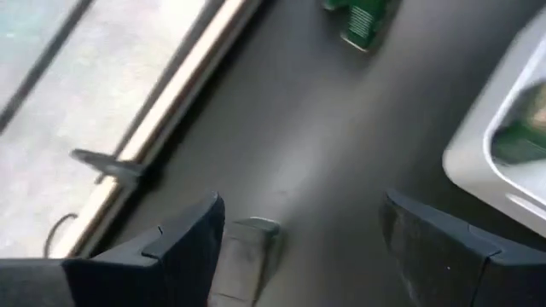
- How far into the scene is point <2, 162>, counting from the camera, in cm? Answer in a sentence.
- The depth is 135.9 cm.
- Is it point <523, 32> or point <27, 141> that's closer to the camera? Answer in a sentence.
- Point <523, 32> is in front.
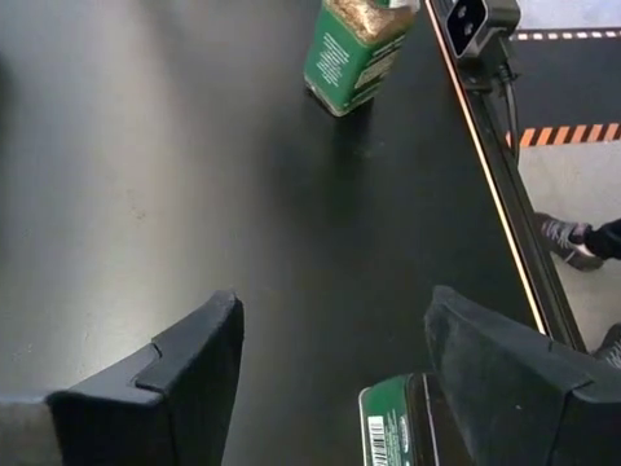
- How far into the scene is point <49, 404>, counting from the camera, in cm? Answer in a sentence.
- The depth is 3.4 cm.
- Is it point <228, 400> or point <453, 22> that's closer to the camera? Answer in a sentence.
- Point <228, 400> is in front.
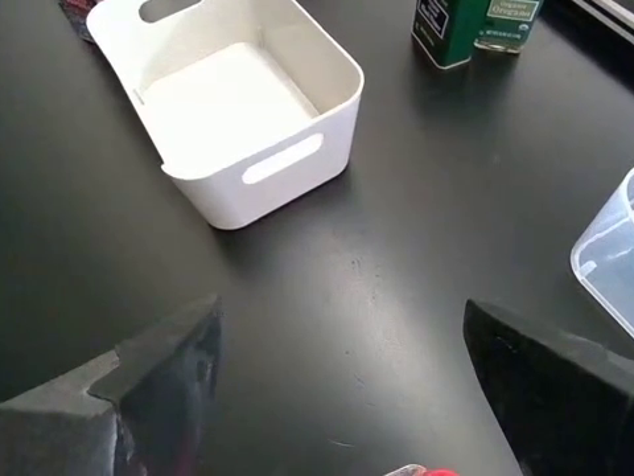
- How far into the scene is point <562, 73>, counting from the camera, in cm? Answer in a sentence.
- The depth is 36.5 cm.
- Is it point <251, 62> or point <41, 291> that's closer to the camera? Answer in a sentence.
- Point <41, 291> is in front.
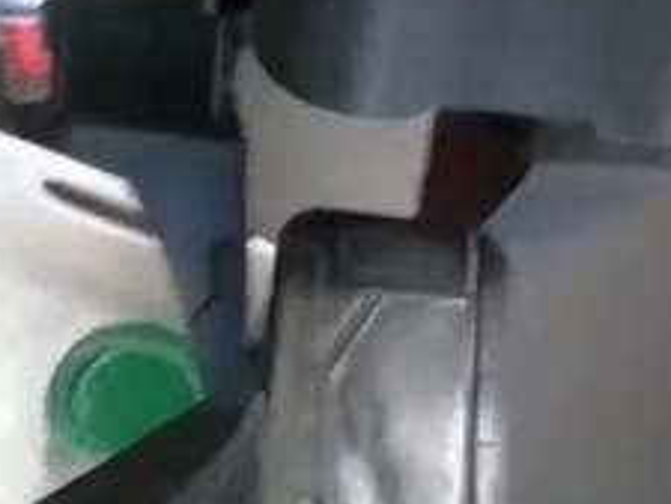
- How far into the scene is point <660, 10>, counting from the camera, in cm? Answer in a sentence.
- The depth is 9.0 cm.
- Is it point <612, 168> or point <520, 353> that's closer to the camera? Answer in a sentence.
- Point <612, 168> is in front.
